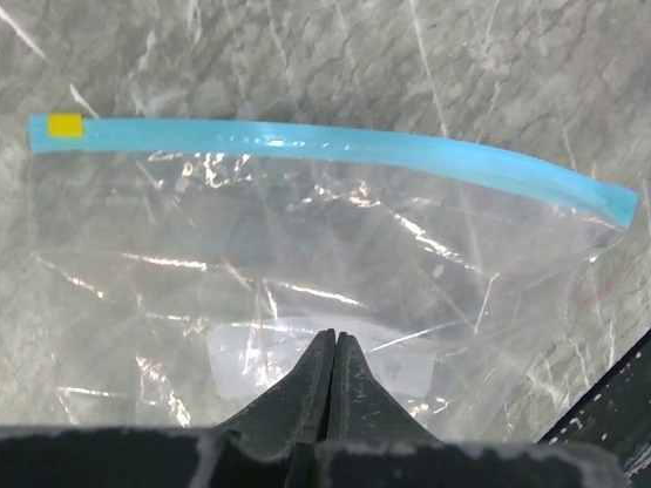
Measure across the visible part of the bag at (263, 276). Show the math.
Actual size: about 28.5 cm
Edge pixels: (40, 267), (565, 290)
Size in pixels = sqrt((565 - 40)^2 + (290 - 267)^2) = 526 px
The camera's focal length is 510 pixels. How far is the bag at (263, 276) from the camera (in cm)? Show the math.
Distance = focal length * actual size / size in pixels = 510 * 28.5 / 526 = 27.6 cm
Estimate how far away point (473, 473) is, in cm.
3.2
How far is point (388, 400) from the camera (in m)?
0.09
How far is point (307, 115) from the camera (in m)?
0.25
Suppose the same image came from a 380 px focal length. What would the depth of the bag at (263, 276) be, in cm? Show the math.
Distance = focal length * actual size / size in pixels = 380 * 28.5 / 526 = 20.6 cm
